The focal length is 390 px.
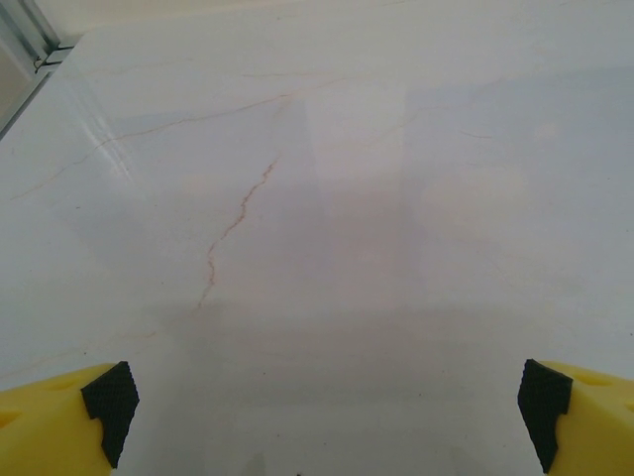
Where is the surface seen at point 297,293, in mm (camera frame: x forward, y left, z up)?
(173, 9, -25)

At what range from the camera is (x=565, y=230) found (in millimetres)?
175

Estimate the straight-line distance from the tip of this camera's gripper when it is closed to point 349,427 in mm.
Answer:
56

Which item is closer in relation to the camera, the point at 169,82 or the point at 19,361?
the point at 19,361

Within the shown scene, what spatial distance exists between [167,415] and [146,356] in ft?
0.093

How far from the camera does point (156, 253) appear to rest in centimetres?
19.8

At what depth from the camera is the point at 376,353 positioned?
0.500 ft

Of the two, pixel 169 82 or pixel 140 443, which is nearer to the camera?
pixel 140 443

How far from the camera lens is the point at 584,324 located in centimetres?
14.8

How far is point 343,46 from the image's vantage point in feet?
0.985

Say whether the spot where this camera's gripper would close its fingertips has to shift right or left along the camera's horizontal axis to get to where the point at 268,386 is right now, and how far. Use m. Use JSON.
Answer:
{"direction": "left", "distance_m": 0.020}

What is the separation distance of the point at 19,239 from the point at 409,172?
0.221 metres

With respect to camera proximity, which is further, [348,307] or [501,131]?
[501,131]

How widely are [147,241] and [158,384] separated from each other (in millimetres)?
79

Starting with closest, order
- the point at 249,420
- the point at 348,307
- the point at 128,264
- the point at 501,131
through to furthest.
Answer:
the point at 249,420 < the point at 348,307 < the point at 128,264 < the point at 501,131

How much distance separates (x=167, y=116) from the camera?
0.273 metres

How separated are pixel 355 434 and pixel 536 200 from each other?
13.7 centimetres

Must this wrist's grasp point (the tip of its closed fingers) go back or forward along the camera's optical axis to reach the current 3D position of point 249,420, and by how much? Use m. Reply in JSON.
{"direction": "forward", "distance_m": 0.050}

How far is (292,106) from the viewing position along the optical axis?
260mm

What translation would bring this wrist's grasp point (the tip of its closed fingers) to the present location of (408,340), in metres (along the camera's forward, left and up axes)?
(0.060, -0.034, -0.006)

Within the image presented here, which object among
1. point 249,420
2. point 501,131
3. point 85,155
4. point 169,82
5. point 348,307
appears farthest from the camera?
point 169,82

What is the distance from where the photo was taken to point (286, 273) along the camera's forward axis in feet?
0.592

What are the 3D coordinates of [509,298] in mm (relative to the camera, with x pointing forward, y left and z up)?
(158, -79, -25)

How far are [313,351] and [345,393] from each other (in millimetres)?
21

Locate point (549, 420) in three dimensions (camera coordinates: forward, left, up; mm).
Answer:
(83, -50, -39)

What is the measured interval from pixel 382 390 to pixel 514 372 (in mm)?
49

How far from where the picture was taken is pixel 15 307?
18.9 centimetres
